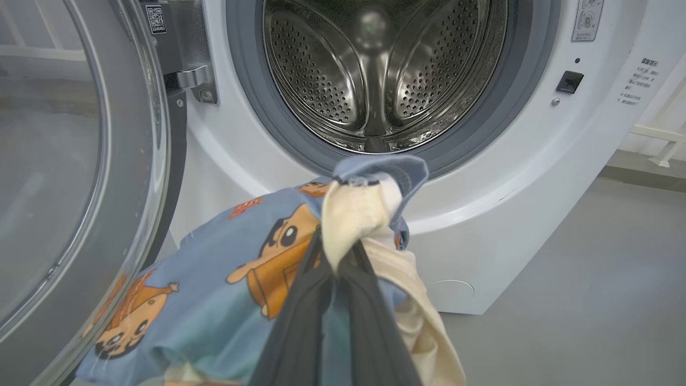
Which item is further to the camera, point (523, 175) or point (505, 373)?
point (505, 373)

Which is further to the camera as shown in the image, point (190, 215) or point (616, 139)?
point (190, 215)

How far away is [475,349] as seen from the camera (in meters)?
0.49

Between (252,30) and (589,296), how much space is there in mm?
878

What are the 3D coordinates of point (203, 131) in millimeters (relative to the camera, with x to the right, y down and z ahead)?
(-163, -68, 316)

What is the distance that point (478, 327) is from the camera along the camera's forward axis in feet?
1.73

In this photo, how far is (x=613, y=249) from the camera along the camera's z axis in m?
0.76

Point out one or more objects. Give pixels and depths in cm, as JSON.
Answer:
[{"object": "QR code sticker", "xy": [155, 19], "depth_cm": 22.0}]

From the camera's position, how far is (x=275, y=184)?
366 millimetres

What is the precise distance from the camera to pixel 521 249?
407 millimetres

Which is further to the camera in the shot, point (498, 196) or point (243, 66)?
point (498, 196)

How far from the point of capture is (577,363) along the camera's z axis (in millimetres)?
485

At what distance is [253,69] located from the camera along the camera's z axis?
28.3 centimetres

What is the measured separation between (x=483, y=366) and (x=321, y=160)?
46.9 centimetres

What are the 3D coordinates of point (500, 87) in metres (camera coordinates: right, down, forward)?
(0.179, -0.113, 0.294)

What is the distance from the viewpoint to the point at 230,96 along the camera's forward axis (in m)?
0.30

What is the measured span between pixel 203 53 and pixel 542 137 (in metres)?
0.39

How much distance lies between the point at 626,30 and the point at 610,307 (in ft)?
2.19
